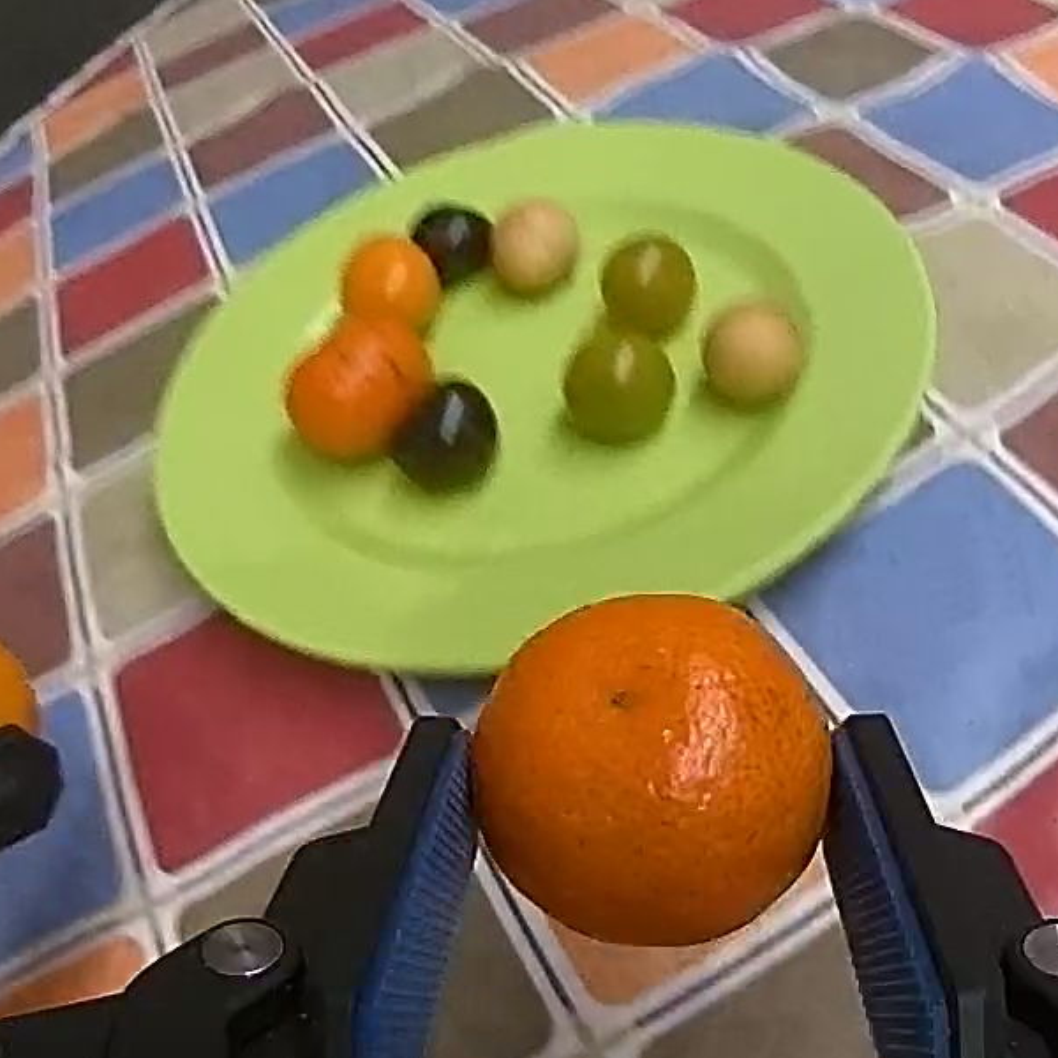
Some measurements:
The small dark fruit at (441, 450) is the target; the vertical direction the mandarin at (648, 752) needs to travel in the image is up.
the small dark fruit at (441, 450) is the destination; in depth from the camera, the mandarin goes farther
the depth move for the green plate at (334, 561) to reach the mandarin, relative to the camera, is closer
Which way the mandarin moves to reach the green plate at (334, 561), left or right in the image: left.
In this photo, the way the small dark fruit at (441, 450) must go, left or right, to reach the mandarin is right.
